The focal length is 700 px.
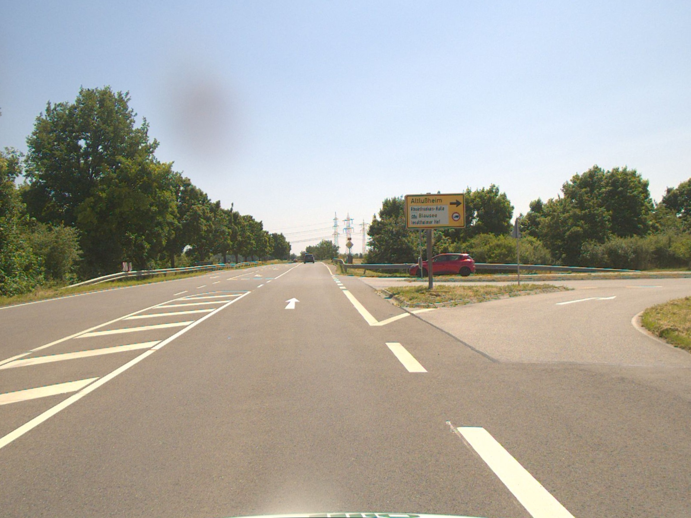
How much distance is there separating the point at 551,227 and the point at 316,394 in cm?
6512

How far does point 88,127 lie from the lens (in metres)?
44.4

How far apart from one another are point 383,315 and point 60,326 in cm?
764

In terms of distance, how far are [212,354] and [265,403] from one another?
376 cm

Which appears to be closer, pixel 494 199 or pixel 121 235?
pixel 121 235

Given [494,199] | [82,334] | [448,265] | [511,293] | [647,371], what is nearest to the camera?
[647,371]

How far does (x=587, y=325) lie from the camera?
1529 cm

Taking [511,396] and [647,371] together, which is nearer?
[511,396]

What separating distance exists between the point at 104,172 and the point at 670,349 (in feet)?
129

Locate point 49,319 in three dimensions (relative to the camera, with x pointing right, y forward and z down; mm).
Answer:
(-7169, 16695, 1398)

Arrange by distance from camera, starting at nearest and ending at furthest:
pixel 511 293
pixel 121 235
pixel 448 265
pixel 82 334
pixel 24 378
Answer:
pixel 24 378
pixel 82 334
pixel 511 293
pixel 448 265
pixel 121 235

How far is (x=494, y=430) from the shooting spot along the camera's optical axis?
20.6ft

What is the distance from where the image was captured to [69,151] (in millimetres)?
44419

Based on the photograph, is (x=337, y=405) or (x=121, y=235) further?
(x=121, y=235)

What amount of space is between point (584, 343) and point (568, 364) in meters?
2.62

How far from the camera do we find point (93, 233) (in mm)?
44991

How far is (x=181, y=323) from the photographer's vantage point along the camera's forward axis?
15.5 meters

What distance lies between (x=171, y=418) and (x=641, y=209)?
8197 cm

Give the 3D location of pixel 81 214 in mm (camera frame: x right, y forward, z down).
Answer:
(-16396, 42914, -2617)

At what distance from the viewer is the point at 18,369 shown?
916cm

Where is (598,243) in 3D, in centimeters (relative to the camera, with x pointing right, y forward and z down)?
(2373, 6603, -136)

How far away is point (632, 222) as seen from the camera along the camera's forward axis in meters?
77.2

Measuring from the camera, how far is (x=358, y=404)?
7.28 meters
